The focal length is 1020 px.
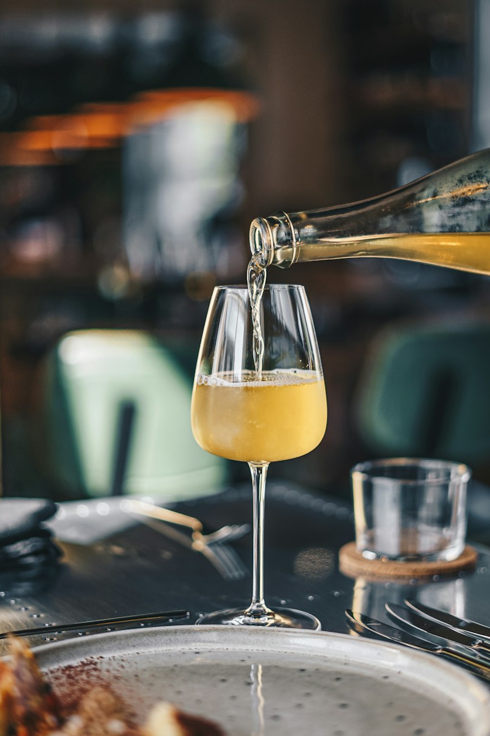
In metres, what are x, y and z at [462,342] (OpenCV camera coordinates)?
(0.53, -0.06, 2.50)

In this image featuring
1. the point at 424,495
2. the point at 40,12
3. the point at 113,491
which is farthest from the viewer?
the point at 40,12

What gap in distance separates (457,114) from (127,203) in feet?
6.58

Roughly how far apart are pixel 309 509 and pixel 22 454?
6.58 feet

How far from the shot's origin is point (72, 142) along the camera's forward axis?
565 centimetres

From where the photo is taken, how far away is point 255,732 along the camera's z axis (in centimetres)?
58

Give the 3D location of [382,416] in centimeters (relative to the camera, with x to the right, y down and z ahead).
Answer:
(35, 12, 256)

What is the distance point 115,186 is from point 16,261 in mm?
1609

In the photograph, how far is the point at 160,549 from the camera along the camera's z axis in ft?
3.64

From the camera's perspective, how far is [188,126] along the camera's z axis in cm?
603

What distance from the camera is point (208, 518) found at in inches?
49.5

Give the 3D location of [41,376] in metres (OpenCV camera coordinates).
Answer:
(-0.78, 0.03, 3.90)

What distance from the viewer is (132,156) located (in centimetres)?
589

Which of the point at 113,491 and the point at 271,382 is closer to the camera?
the point at 271,382

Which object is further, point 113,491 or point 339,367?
point 339,367

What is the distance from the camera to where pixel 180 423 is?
2264 mm

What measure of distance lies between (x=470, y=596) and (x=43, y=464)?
67.4 inches

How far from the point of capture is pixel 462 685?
0.62 metres

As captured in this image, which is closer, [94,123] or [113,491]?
[113,491]

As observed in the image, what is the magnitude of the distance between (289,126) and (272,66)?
37 cm

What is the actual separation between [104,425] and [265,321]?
143cm

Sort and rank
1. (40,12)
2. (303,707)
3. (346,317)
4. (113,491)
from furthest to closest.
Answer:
(40,12)
(346,317)
(113,491)
(303,707)

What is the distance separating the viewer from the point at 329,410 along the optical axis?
448 cm
